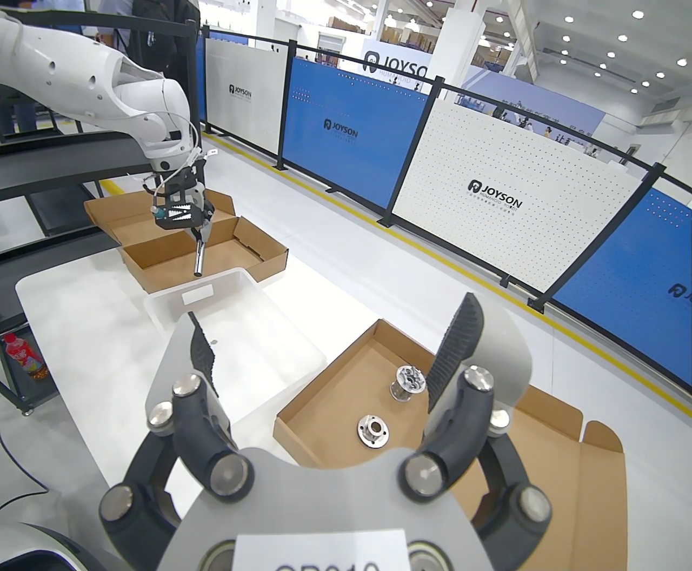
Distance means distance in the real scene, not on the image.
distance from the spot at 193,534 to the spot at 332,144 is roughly 259.6 cm
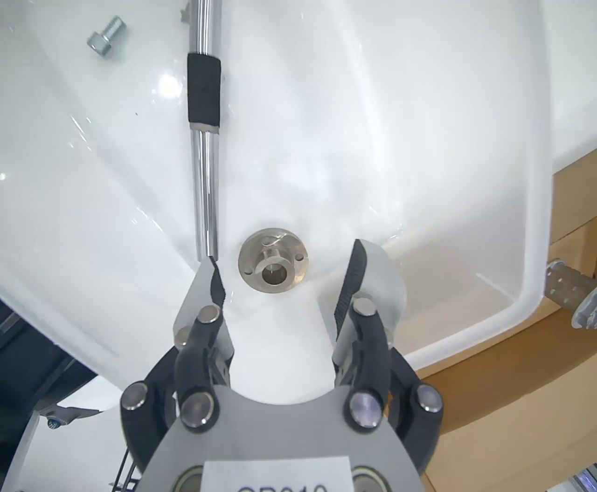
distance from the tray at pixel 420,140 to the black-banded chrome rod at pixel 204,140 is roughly 15.3 cm
